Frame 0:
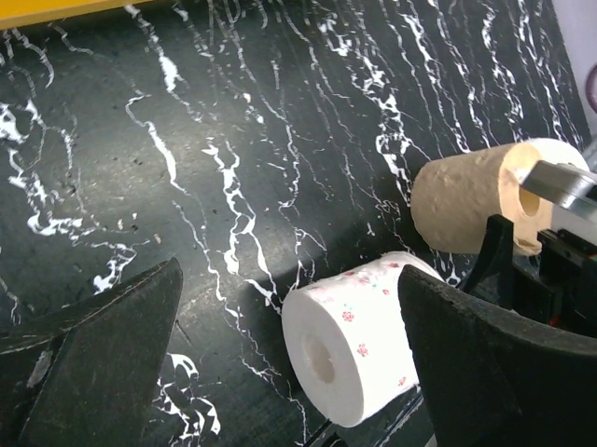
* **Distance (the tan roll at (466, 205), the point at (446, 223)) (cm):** 3.3
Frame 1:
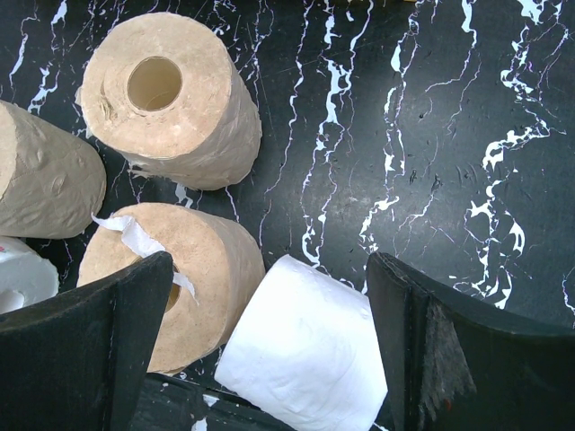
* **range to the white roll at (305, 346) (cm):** 21.8
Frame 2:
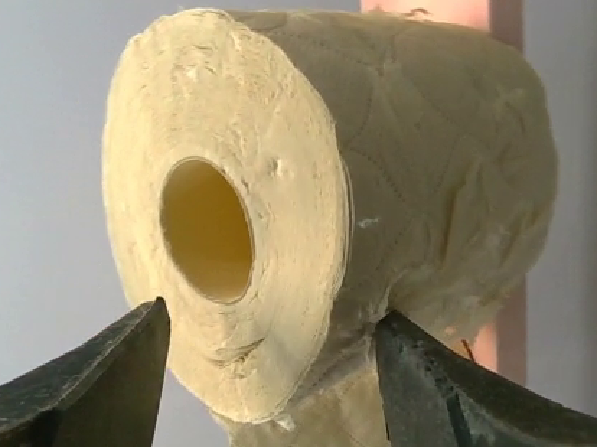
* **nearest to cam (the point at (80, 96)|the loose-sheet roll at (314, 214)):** loose-sheet roll at (314, 214)
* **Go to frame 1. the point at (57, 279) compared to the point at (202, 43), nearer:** point at (202, 43)
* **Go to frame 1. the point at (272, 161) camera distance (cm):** 33.7
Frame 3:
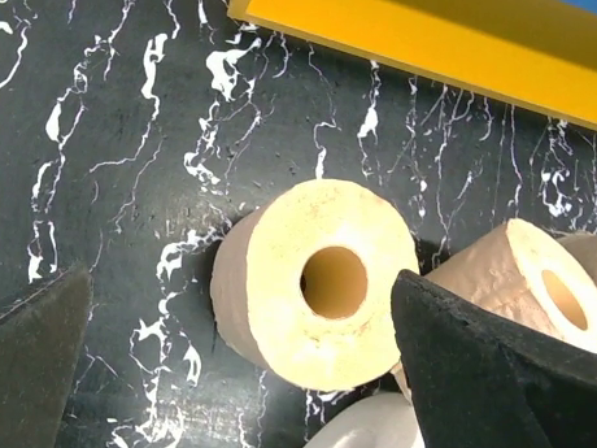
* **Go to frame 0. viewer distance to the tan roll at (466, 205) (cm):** 36.1
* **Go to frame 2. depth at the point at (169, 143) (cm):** 15.7
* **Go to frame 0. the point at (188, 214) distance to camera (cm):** 29.2
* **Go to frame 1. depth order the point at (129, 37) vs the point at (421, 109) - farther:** point at (421, 109)
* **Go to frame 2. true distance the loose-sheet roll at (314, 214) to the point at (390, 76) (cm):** 4.1
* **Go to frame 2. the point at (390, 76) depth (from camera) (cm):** 14.3
